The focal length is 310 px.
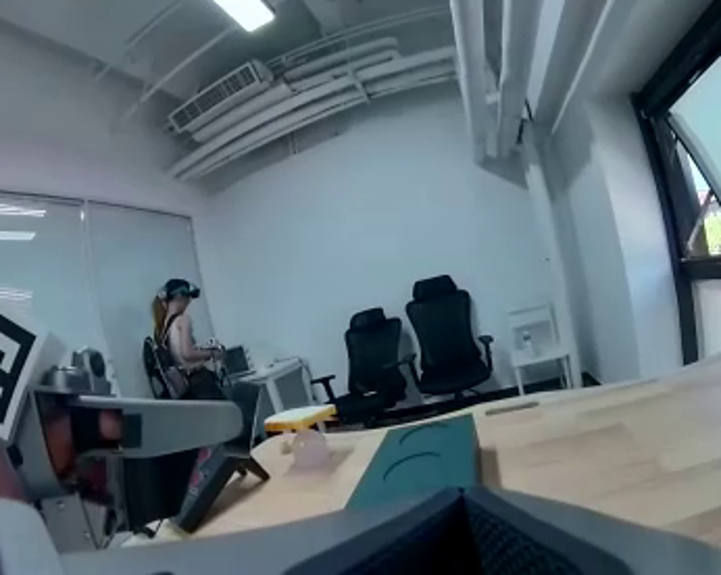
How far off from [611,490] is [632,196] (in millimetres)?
1461

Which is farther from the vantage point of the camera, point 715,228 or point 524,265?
point 524,265

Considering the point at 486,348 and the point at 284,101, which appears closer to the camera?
the point at 486,348

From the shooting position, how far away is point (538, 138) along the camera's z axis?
1923 mm

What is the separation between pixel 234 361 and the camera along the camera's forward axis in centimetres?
267.0

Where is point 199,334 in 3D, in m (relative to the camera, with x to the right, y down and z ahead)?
(-1.600, 0.417, 3.132)

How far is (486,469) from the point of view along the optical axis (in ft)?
1.289

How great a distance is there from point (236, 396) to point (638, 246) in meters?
1.624

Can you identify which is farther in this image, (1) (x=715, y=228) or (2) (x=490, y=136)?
(2) (x=490, y=136)

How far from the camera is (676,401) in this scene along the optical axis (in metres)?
0.332

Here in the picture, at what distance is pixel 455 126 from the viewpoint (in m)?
2.497

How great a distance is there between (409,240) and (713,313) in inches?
85.54

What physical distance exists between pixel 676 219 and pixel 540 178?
94.5cm

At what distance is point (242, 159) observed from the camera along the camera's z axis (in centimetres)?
329.5

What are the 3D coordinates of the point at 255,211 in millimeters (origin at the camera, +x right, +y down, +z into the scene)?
(-1032, -737, 3193)

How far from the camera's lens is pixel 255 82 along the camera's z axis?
7.657ft

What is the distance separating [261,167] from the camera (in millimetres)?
3194
